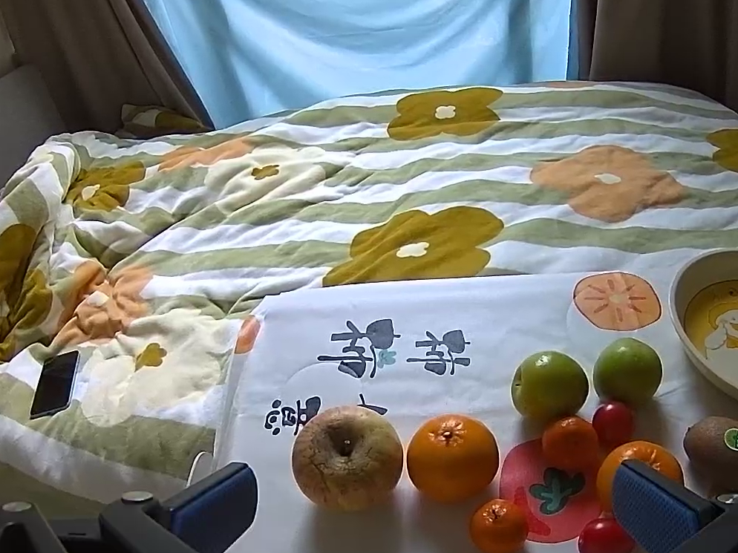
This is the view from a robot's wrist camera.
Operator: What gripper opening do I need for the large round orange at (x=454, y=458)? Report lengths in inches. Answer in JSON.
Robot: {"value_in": 2.4}
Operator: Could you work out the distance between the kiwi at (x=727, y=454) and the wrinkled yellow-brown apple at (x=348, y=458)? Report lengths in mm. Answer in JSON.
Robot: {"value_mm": 250}
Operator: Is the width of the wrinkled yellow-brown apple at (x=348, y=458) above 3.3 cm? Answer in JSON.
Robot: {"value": true}
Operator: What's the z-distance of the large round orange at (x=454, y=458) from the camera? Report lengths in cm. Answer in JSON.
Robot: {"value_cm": 34.2}
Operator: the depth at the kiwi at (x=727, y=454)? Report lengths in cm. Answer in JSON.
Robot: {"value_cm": 33.0}
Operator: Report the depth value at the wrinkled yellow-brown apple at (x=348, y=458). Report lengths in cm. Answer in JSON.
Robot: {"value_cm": 33.7}
